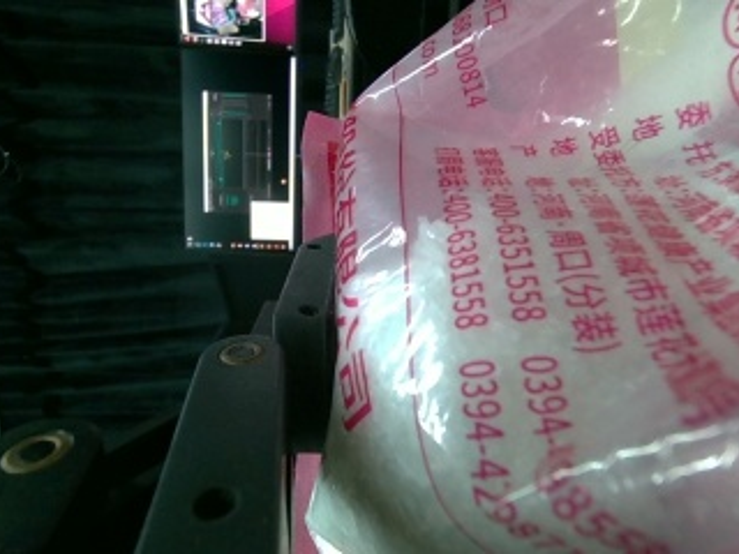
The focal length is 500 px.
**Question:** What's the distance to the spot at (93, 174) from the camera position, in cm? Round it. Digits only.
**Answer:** 209

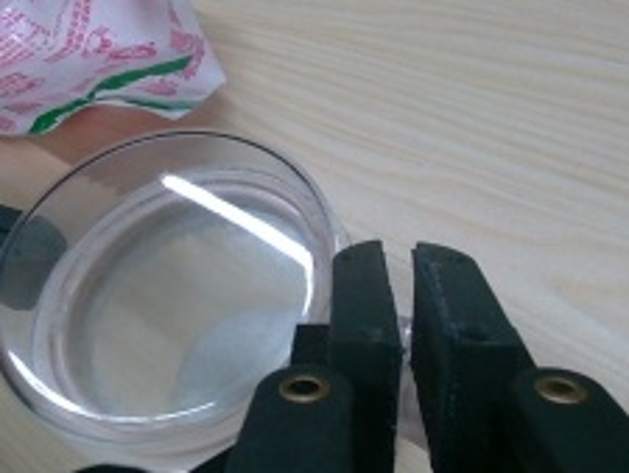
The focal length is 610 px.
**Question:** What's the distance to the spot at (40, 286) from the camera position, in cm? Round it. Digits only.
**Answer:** 14

